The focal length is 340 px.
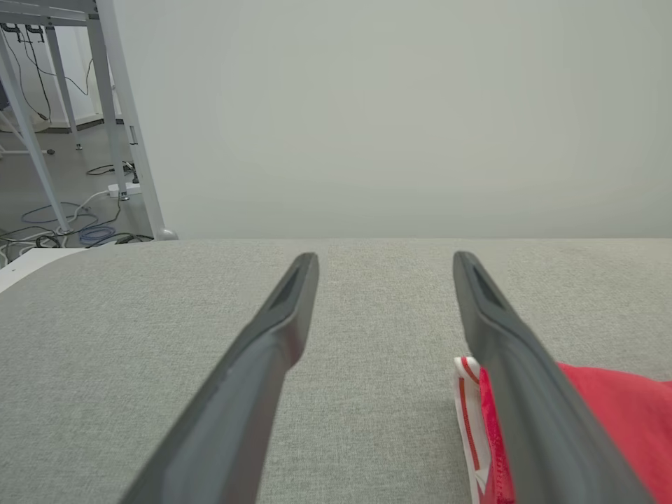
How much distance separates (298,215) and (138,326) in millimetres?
437

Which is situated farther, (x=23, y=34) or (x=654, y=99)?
(x=23, y=34)

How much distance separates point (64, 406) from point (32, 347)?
92 mm

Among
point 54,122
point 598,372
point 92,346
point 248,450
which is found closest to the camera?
point 248,450

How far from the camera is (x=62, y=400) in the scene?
26.1cm

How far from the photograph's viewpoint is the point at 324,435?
23.0 cm

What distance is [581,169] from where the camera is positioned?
621mm

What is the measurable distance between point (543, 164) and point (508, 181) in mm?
73

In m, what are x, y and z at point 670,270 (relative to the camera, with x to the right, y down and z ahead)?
(0.442, 0.026, 0.397)

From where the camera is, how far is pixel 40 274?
43.5 centimetres

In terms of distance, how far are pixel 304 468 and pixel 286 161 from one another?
0.551 metres

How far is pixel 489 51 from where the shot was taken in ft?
1.748

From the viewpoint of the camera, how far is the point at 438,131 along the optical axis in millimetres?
610

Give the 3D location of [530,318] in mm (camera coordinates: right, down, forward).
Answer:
(190, 65, 315)

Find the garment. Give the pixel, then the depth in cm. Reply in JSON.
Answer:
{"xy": [660, 435], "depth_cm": 17.1}

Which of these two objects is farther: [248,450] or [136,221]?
[136,221]

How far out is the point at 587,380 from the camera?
7.61 inches

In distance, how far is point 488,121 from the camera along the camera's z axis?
0.592 meters
